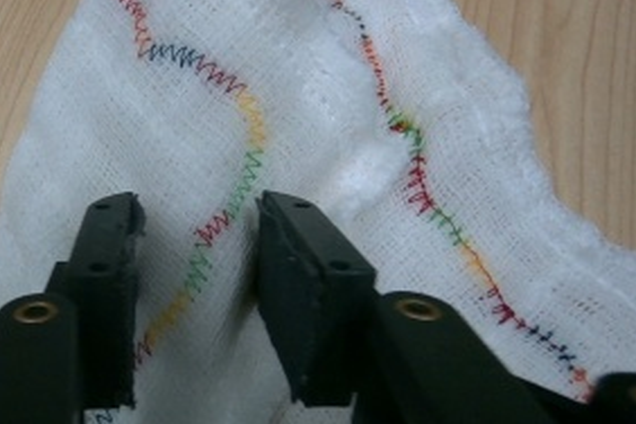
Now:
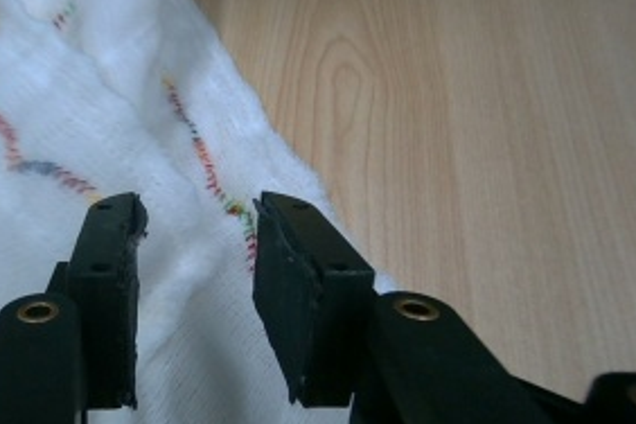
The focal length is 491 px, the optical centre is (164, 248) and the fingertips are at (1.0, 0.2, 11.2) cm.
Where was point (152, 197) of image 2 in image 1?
[315, 89]
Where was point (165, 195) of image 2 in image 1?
[333, 86]
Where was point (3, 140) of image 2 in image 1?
[130, 18]
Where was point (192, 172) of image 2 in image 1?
[366, 64]
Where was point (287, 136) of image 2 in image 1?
[481, 31]
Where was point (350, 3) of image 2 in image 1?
out of view
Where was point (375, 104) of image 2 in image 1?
out of view
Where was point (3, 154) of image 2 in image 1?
[130, 36]
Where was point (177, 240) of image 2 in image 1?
[344, 144]
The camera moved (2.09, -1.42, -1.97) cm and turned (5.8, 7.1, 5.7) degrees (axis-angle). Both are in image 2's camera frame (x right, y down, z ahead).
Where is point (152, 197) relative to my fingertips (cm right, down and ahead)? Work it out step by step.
In image 1: (315, 89)
Lens distortion: small
With the camera's turn undone = (315, 89) rotated by (-5.8, -7.1, -5.7) degrees = (234, 135)
Parallax in x = 234 - 152 = 82 px
Pixels from centre = 234 - 164 = 70 px
Depth = (focal length × move right - pixels from centre × move ahead) / parallax = (491 × 2.09 - 70 × (-1.97)) / 82 = (1026.19 - (-137.9)) / 82 = 1164.09 / 82 = 14.2 cm
Right of the camera = (x - centre x) × depth / focal length = (152 - 164) × 14.2 / 491 = -0.3 cm
Down from the camera = (y - centre y) × depth / focal length = (197 - 248) × 14.2 / 491 = -1.5 cm
Offset = (right, down, depth) - fingertips = (-0.3, -1.5, 14.2) - (1.0, 0.2, 11.2) = (-1.3, -1.7, 3.0) cm
If I closed now, would that point be between the fingertips? no
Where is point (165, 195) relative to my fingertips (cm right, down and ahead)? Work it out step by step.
In image 1: (333, 86)
Lens distortion: small
With the camera's turn undone = (333, 86) rotated by (-5.8, -7.1, -5.7) degrees = (250, 132)
Parallax in x = 250 - 165 = 85 px
Pixels from centre = 250 - 164 = 86 px
Depth = (focal length × move right - pixels from centre × move ahead) / parallax = (491 × 2.09 - 86 × (-1.97)) / 85 = (1026.19 - (-169.42)) / 85 = 1195.61 / 85 = 14.1 cm
Right of the camera = (x - centre x) × depth / focal length = (165 - 164) × 14.1 / 491 = 0.0 cm
Down from the camera = (y - centre y) × depth / focal length = (195 - 248) × 14.1 / 491 = -1.5 cm
Offset = (right, down, depth) - fingertips = (0.0, -1.5, 14.1) - (1.0, 0.2, 11.2) = (-1.0, -1.7, 2.9) cm
If I closed now, would that point be between the fingertips? no
